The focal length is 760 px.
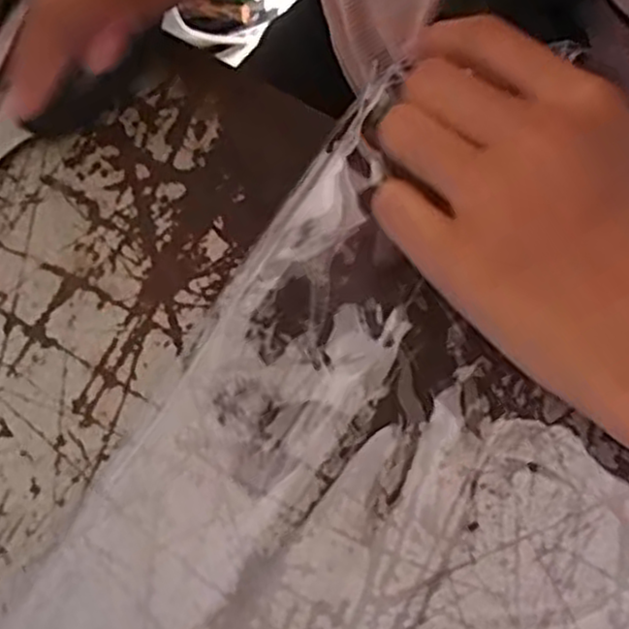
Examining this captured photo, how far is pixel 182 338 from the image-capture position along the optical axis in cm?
24.0

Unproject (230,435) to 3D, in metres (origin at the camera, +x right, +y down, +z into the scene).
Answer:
(-0.026, 0.037, 0.235)

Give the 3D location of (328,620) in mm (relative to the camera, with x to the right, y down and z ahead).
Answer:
(4, 90, 226)

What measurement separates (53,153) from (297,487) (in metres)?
0.13

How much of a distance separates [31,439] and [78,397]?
19mm

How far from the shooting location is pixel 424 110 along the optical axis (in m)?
0.21

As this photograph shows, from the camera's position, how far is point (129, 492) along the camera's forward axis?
9.13 inches

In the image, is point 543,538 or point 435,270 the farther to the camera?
point 543,538

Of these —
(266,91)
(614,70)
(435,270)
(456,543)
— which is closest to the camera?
(435,270)

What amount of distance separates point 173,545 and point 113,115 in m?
0.14

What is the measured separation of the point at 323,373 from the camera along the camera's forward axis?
23.8 centimetres

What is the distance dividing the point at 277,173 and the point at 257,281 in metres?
0.04

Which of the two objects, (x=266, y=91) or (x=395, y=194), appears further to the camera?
(x=266, y=91)

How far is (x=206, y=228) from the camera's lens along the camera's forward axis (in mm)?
246

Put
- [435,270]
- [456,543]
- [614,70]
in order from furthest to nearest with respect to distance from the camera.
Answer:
[614,70], [456,543], [435,270]

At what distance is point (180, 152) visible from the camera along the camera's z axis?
25.1cm

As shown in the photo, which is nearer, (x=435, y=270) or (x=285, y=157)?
(x=435, y=270)

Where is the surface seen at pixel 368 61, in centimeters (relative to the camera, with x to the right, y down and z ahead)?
(3.3, -15.2, 45.3)

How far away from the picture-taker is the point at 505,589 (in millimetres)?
227

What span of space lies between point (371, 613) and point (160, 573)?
2.49 inches

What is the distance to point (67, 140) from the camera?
251mm

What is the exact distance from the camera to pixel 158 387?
23.6 centimetres

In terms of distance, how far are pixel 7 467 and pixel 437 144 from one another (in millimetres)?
159
